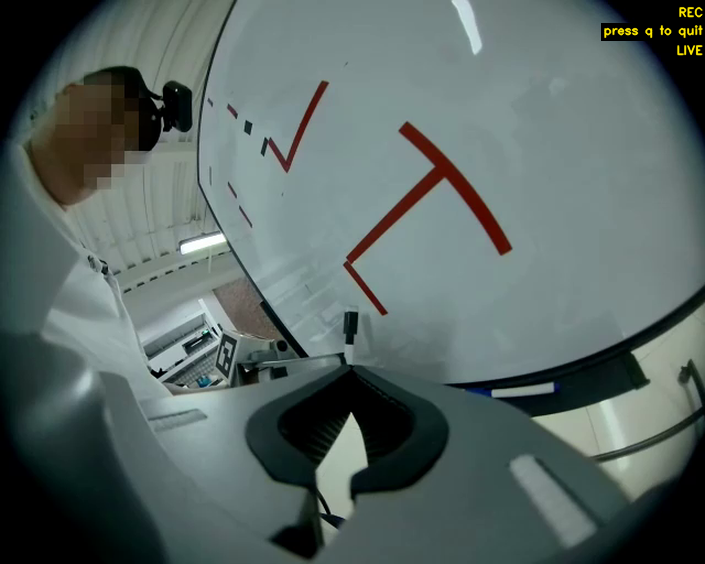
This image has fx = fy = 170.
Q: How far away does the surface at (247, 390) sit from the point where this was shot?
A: The surface at (247, 390) sits about 6.1 centimetres away.
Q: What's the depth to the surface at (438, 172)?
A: I'd say 10.1 centimetres.
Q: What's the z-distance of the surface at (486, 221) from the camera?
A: Maybe 9.7 centimetres.
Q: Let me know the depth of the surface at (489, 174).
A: Its depth is about 8.2 centimetres.
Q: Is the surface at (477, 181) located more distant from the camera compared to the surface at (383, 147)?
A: No.
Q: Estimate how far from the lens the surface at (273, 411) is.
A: The camera is 5.1 centimetres from the surface at (273, 411).
